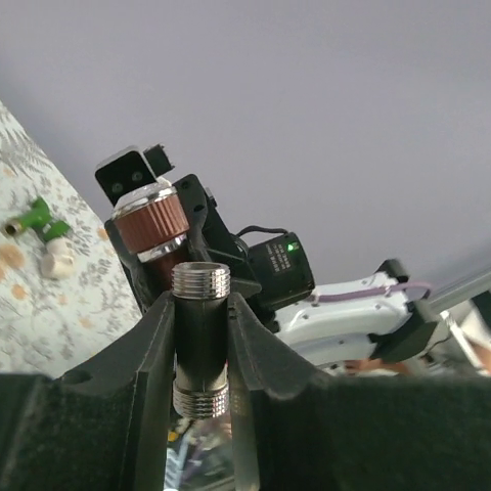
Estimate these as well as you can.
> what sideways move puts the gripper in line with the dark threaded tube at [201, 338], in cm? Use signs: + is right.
0.1
